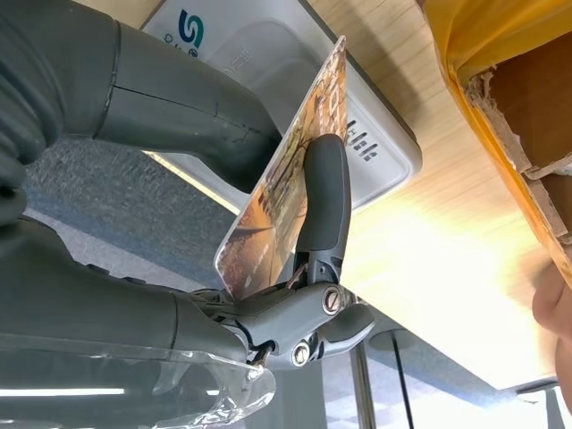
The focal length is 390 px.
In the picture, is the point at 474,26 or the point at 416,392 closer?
the point at 474,26

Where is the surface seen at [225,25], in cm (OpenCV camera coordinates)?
(-2.1, -6.6, 13.4)

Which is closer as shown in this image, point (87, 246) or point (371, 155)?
point (371, 155)

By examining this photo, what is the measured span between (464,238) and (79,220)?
1.413 meters

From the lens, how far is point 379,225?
10.08 inches

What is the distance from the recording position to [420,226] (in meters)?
0.258

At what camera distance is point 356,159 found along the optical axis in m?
0.174

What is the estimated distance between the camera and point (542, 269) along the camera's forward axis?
30.0 cm

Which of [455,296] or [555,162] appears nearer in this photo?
[555,162]

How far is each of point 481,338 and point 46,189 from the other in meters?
1.345

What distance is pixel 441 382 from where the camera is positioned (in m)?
2.868

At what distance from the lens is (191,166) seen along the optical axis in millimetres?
175

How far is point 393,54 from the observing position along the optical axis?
0.560 feet

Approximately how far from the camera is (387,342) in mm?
2271

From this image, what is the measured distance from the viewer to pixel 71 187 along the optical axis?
4.156ft

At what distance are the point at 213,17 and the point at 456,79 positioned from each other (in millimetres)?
83

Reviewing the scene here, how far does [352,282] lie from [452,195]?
10.9cm

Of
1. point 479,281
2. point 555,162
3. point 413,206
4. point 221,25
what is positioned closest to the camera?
point 555,162

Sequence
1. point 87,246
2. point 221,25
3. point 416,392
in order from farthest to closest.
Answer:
point 416,392, point 87,246, point 221,25

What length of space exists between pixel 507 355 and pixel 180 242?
128.0 cm

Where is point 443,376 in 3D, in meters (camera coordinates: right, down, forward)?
(1.149, 1.182, 2.758)

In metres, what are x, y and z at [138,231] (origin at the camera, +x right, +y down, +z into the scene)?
(-0.552, 0.063, 1.447)

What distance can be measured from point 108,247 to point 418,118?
1531 millimetres
